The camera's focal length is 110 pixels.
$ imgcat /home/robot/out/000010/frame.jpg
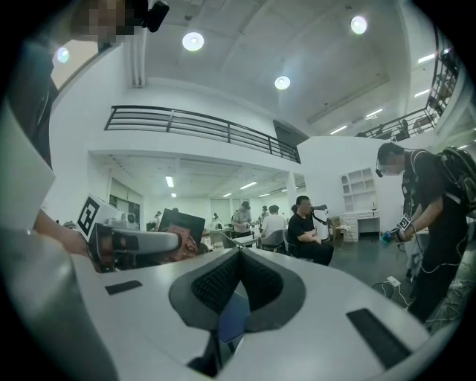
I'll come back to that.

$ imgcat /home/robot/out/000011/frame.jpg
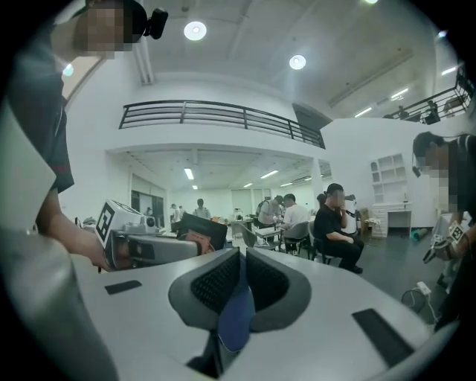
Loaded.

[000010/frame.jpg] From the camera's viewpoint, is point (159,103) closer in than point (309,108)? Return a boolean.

True

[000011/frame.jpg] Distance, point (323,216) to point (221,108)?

They're about 3.47 metres apart.

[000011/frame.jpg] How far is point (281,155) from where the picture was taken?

3.16 metres from the camera.

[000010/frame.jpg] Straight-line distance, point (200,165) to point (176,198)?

Best guess: 4.11 metres.

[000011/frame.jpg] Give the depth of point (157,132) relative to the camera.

About 1.98 metres from the camera.

